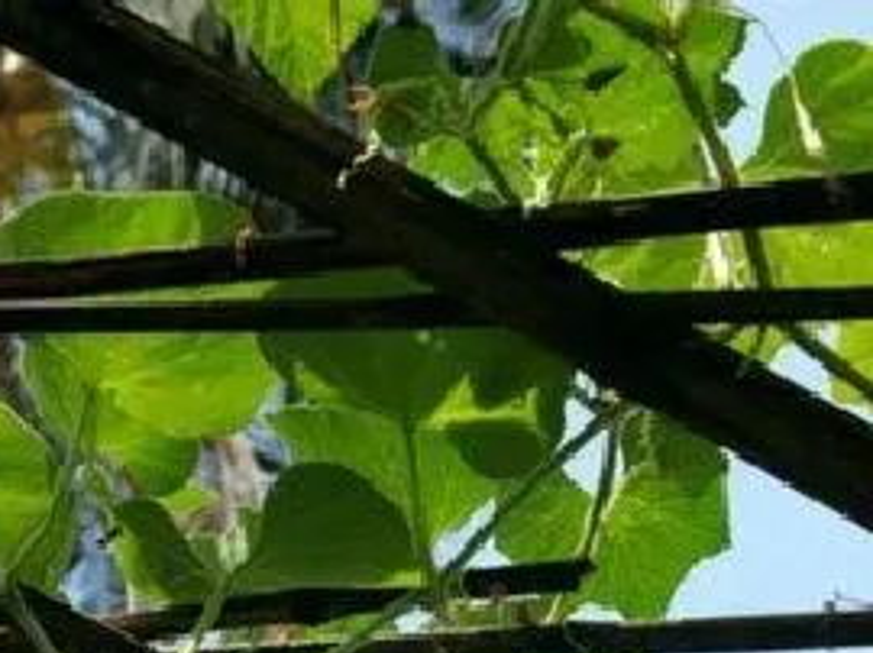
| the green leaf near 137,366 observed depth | 2.23 m |
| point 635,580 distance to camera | 2.41 m |
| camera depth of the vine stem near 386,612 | 2.07 m |
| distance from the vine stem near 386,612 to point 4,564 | 0.30 m |
